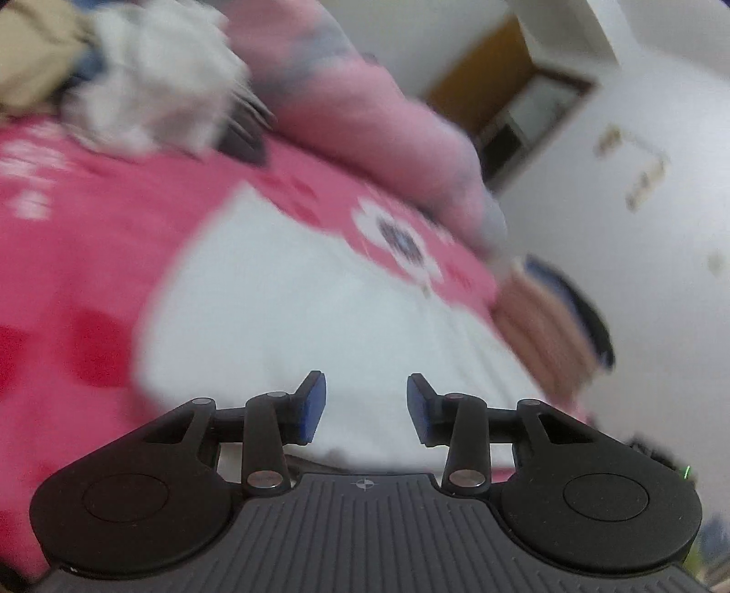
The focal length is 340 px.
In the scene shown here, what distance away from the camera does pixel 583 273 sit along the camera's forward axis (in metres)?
1.547

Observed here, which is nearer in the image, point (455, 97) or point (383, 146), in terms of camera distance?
point (383, 146)

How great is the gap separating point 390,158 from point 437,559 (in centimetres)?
70.8

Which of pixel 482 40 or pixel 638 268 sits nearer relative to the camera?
pixel 638 268

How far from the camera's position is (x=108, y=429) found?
0.107 m

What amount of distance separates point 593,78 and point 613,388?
2.244m

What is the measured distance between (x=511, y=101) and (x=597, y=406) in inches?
93.52

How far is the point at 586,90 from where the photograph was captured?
179.7 cm

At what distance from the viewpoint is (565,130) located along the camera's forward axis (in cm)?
188.6

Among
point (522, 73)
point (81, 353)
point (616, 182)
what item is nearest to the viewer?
point (81, 353)

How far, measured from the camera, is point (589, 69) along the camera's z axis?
178.0cm

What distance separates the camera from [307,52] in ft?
1.478

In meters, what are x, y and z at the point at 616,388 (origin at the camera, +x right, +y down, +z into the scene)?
(1.141, 0.401, 1.209)

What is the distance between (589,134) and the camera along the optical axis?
1.726m

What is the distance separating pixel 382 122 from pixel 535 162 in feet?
6.374

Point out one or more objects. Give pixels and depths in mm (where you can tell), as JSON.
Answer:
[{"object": "pink floral blanket", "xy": [82, 256], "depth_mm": 149}, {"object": "white garment", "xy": [292, 310]}]

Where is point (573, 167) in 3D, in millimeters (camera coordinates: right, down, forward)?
(1330, -851, 1772)

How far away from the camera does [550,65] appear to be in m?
2.029
